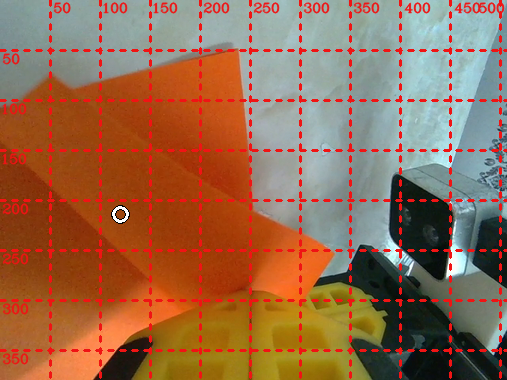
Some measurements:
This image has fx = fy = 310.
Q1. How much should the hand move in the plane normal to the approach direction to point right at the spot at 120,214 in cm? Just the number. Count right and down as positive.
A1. (-3.3, -3.3)

